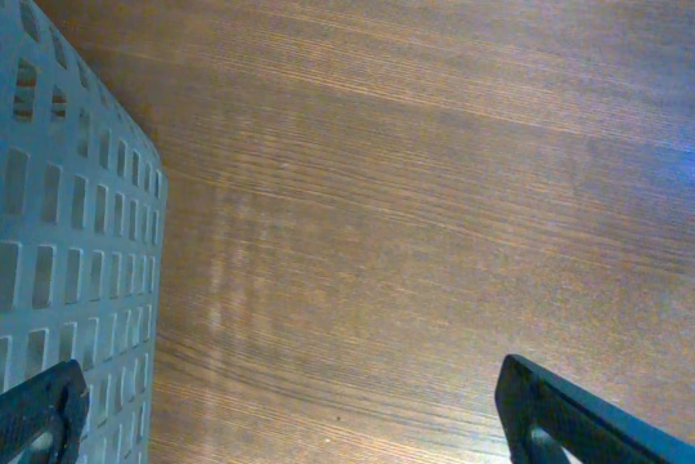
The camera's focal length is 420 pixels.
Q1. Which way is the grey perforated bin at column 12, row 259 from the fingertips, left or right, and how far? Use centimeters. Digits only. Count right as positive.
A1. -10.8

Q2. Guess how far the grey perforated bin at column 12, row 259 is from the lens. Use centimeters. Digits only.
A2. 15.9

